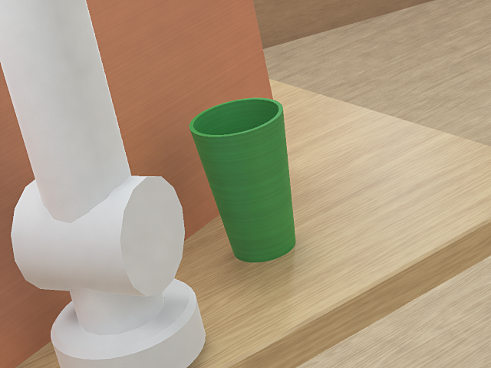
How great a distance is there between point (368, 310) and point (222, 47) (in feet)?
0.820

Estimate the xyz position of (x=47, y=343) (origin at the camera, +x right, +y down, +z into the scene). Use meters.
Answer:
(-0.137, 0.111, 0.756)

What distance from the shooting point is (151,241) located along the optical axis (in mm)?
661

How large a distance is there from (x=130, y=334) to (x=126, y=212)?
8.6 centimetres

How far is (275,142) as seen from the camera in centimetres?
76.3

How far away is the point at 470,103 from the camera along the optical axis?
9.401 ft

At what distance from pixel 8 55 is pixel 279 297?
256 millimetres

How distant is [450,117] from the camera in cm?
281.0

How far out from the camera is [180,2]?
82.0cm

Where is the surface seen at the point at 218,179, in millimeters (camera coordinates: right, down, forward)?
(-19, -3, 771)

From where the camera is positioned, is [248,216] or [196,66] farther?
[196,66]

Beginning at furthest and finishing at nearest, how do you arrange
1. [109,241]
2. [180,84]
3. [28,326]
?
[180,84]
[28,326]
[109,241]

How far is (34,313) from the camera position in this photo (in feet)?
2.440

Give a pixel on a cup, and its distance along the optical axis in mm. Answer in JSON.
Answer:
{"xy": [248, 175], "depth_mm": 762}

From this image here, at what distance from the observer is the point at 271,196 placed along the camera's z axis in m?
0.775

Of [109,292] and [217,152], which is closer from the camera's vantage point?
[109,292]

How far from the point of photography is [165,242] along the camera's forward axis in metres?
0.676

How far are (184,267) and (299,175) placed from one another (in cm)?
15.5
